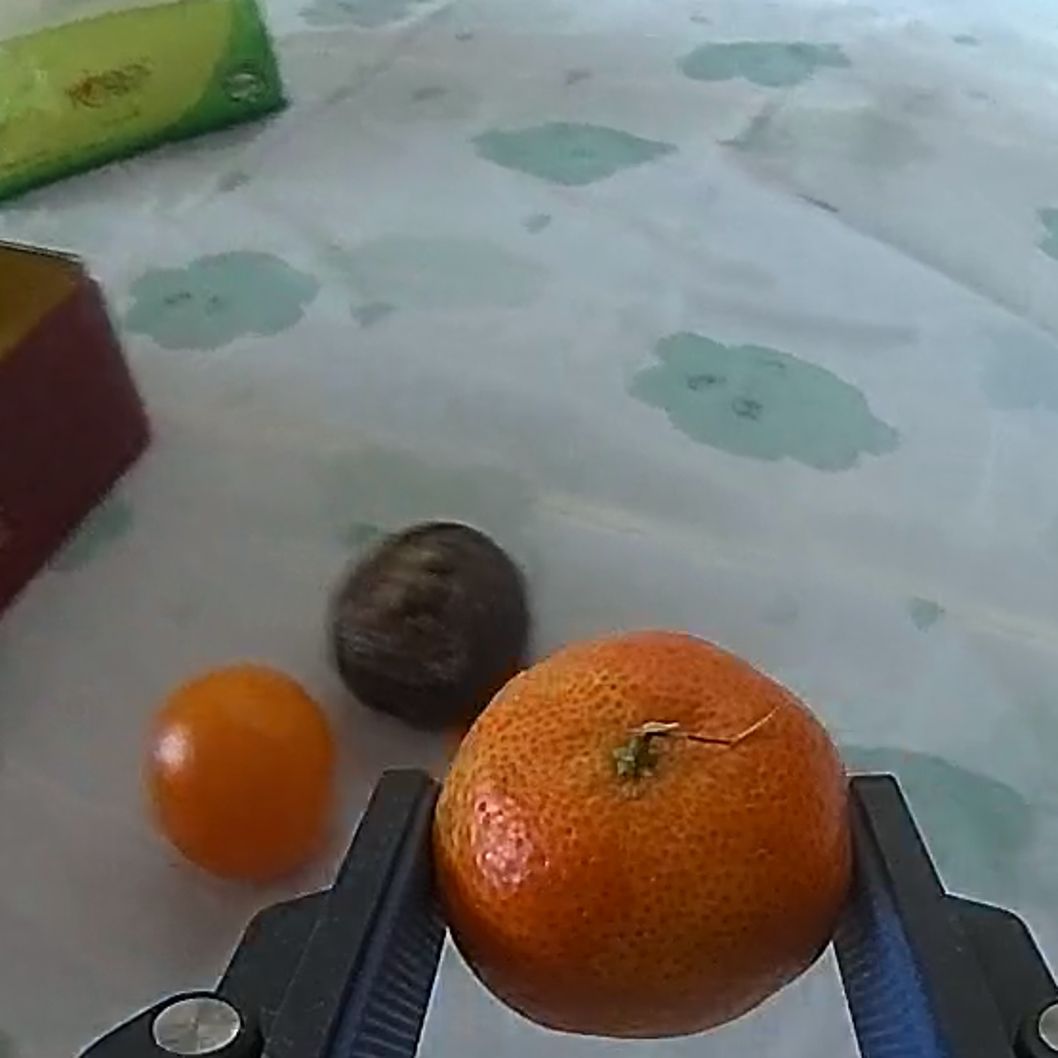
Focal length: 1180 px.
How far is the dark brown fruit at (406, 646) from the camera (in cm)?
22.3
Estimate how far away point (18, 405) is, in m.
0.240
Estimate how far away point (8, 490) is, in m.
0.242
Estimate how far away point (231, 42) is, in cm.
40.1
